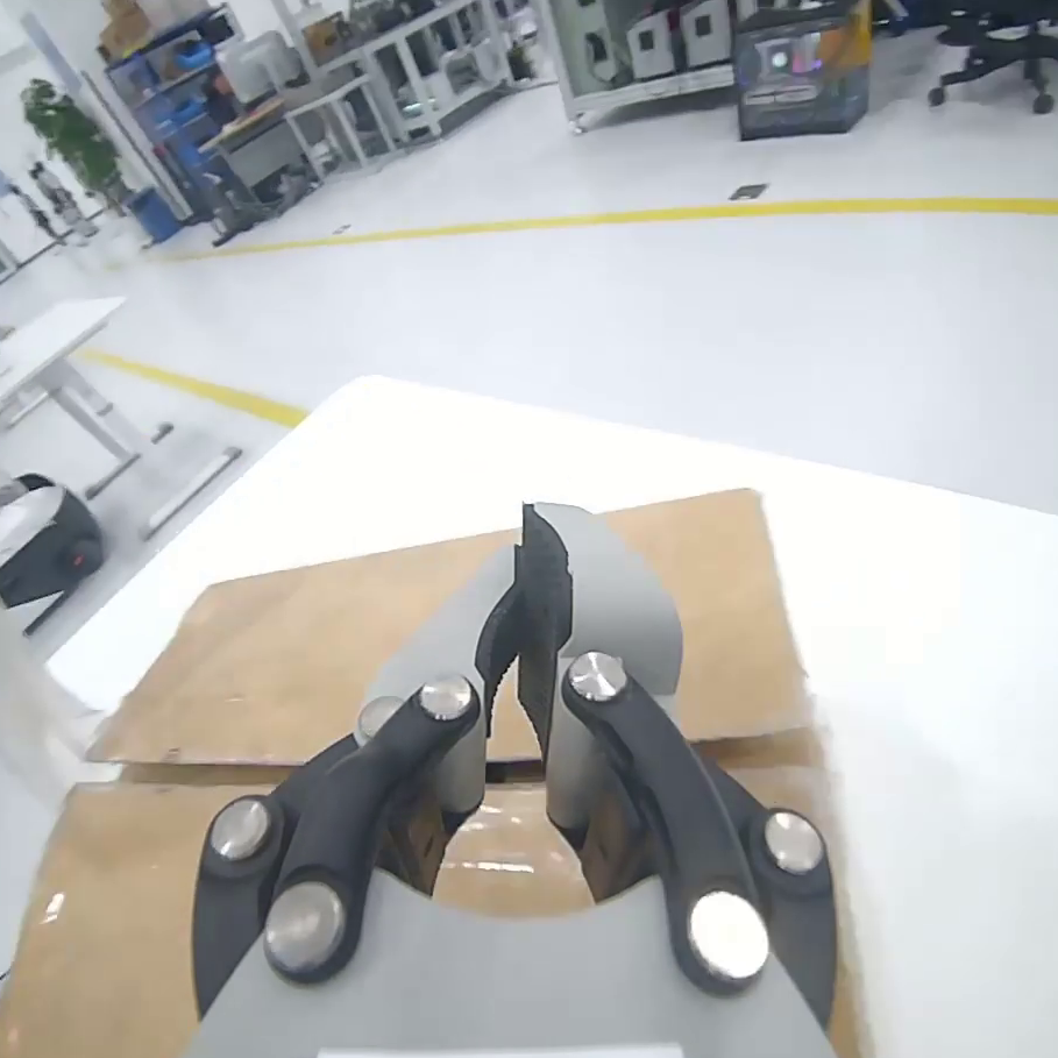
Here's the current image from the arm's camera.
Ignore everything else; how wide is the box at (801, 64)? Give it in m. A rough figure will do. 0.52 meters or so.
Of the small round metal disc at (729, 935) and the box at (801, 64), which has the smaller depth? Looks like the small round metal disc.
